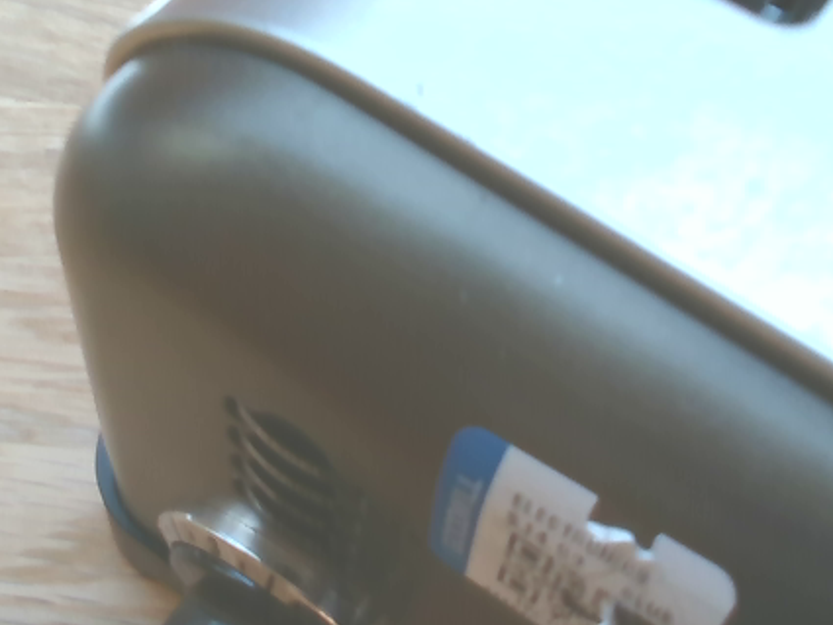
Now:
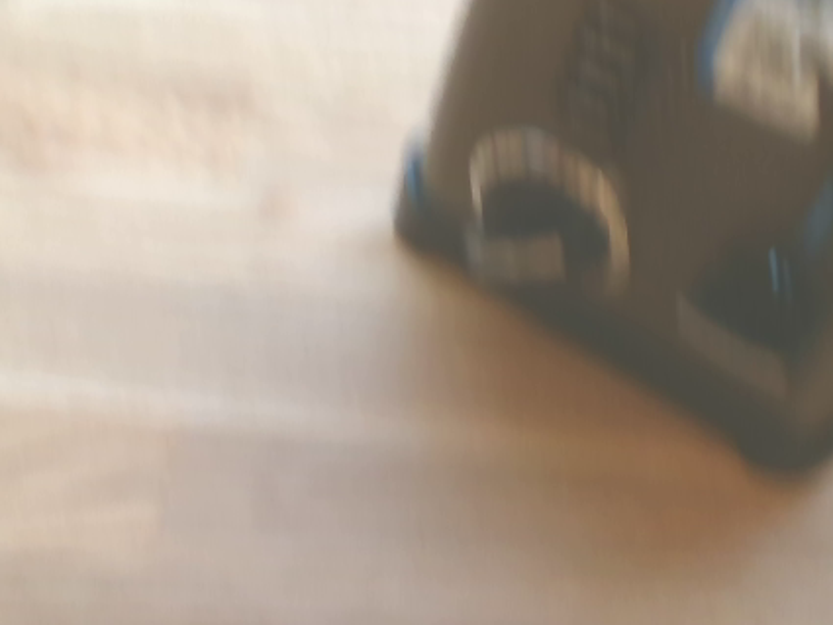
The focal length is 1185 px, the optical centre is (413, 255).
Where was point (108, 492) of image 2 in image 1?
out of view
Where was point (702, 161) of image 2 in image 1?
out of view
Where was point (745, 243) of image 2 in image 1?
out of view
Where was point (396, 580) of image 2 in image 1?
out of view
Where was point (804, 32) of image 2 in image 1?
[621, 589]
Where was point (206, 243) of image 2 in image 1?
out of view
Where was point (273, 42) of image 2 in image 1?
out of view
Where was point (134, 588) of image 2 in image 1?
out of view
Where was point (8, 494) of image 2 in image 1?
out of view
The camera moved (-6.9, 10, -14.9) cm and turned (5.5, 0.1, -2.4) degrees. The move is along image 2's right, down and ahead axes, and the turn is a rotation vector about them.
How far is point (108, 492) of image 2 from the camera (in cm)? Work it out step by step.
Match in image 1: out of view, so can't triangulate
Depth: about 36.1 cm
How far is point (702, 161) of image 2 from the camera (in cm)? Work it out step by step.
Match in image 1: out of view, so can't triangulate
Depth: about 31.4 cm
